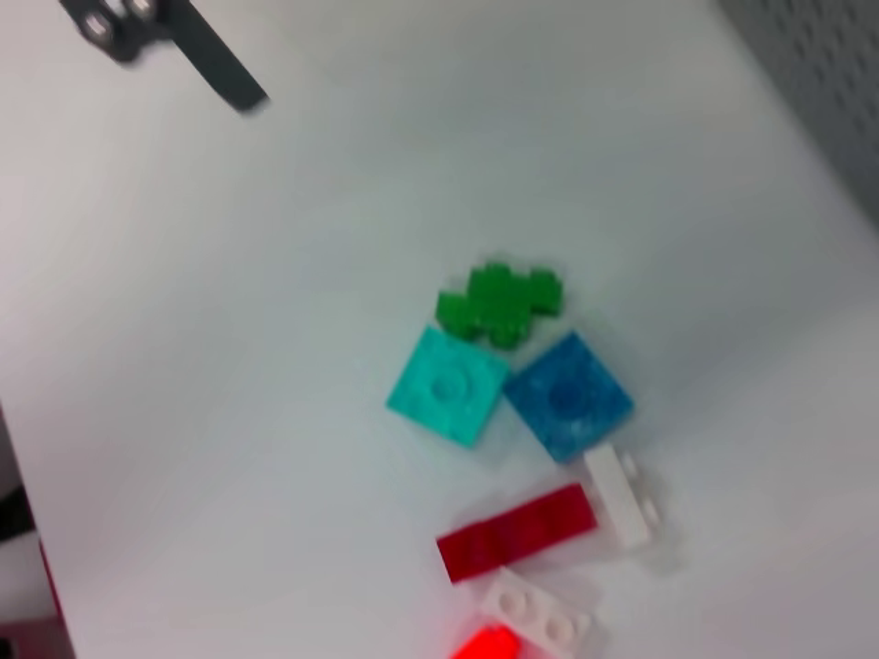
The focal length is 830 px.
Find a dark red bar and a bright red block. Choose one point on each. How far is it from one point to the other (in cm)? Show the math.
Dark red bar: pixel (474, 549), depth ≈ 25.6 cm
Bright red block: pixel (489, 639), depth ≈ 24.8 cm
Offset across the image ≈ 2.4 cm
Depth offset = 25.6 - 24.8 = 0.8 cm
Total distance = sqrt(offset across the image^2 + depth offset^2) = sqrt(2.4^2 + 0.8^2) = 2.5 cm
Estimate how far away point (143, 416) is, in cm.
29.4
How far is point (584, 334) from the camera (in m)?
0.278
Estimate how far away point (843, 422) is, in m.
0.260
